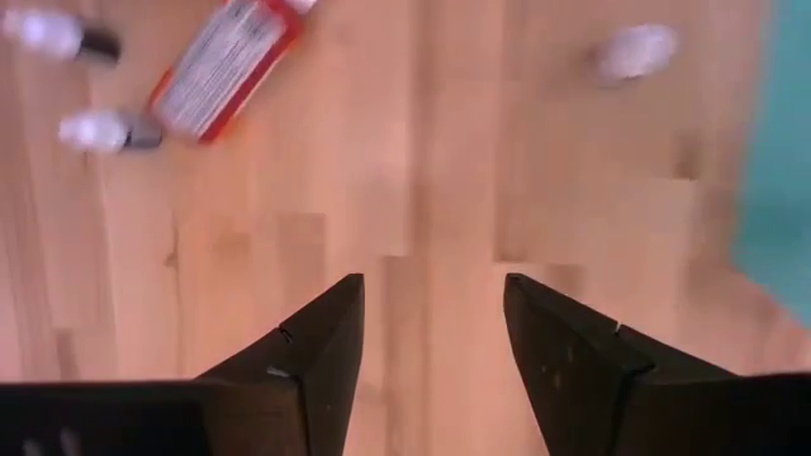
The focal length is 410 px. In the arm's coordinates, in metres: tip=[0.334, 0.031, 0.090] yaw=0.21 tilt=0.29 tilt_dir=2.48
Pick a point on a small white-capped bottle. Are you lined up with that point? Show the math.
Small white-capped bottle: at (638, 51)
Spot straight below the gripper: (464, 238)
Offset right in the image ≈ 0.067 m
Offset up in the image ≈ 0.080 m
Image right, in the arm's axes = (cos(yaw), sin(yaw)) = (cos(0.21), sin(0.21)) = (0.978, 0.208)
Image up, in the arm's axes = (-sin(yaw), cos(yaw)) = (-0.208, 0.978)
Move = offset right × image right + offset up × image up = 0.067 × (0.978, 0.208) + 0.080 × (-0.208, 0.978) = (0.049, 0.092) m
Target = tip + move = (0.334, 0.031) + (0.049, 0.092) = (0.383, 0.123) m
Length of the move = √(0.049² + 0.092²) = 0.104 m
Lined up (within 0.02 m)? 0.104 ≥ 0.02, so no
